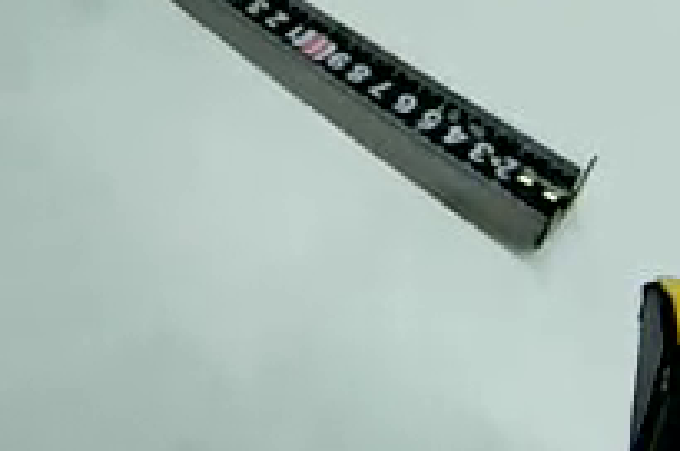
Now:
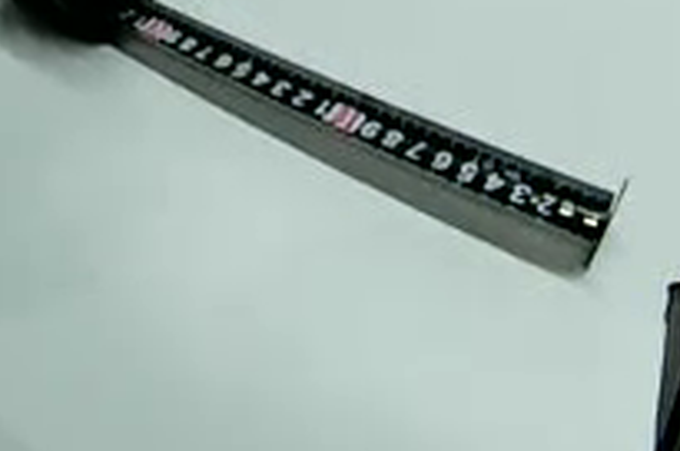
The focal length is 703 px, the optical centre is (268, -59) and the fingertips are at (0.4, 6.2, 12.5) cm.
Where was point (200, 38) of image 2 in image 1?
out of view
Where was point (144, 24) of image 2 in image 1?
out of view
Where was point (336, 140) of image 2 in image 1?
[303, 68]
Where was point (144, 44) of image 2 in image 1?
out of view
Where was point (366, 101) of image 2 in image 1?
[339, 30]
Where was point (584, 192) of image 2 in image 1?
[550, 162]
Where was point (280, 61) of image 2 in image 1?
out of view
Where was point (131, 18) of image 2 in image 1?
out of view
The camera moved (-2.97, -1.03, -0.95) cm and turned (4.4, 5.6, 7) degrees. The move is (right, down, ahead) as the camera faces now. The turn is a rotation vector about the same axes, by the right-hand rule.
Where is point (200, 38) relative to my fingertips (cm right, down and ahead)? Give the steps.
In image 1: out of view, so can't triangulate
Depth ≈ 29.8 cm
Right of the camera = (x − centre x) × depth / focal length = (200 − 268) × 29.8 / 703 = -2.9 cm
Down from the camera = (y − centre y) × depth / focal length = (38 − (-59)) × 29.8 / 703 = 4.1 cm
Offset = (right, down, depth) − fingertips = (-2.9, 4.1, 29.8) − (0.4, 6.2, 12.5) = (-3.3, -2.1, 17.3) cm
Would the fingertips close on that exact spot? no
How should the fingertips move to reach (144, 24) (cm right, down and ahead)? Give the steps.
In image 1: out of view, so can't triangulate
Depth ≈ 30.8 cm
Right of the camera = (x − centre x) × depth / focal length = (144 − 268) × 30.8 / 703 = -5.4 cm
Down from the camera = (y − centre y) × depth / focal length = (24 − (-59)) × 30.8 / 703 = 3.6 cm
Offset = (right, down, depth) − fingertips = (-5.4, 3.6, 30.8) − (0.4, 6.2, 12.5) = (-5.8, -2.6, 18.3) cm
Would the fingertips close on that exact spot? no
